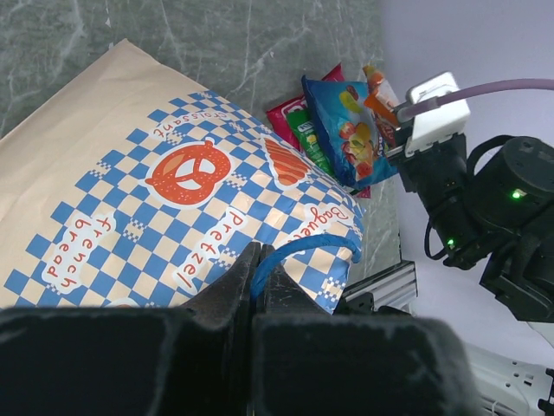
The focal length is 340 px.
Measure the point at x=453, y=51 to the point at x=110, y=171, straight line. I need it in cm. About 75.7 cm.
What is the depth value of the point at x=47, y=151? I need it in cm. Maybe 22.9 cm.
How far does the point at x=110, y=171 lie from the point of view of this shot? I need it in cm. 21.9 cm, roughly.
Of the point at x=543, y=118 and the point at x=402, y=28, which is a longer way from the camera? That would be the point at x=402, y=28.
